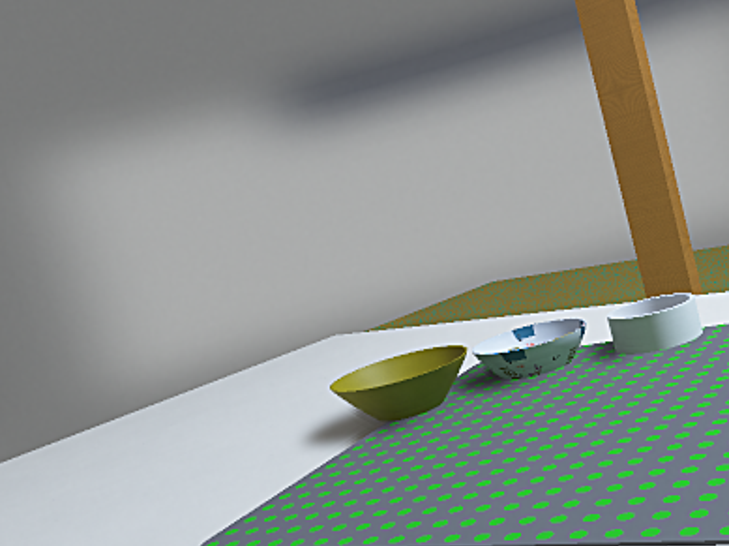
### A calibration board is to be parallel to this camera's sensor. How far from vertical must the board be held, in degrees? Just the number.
4

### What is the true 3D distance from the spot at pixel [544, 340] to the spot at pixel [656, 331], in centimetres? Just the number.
10

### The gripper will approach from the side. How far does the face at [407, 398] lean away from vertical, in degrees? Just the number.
41

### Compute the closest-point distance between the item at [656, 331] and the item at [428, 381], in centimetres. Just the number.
9

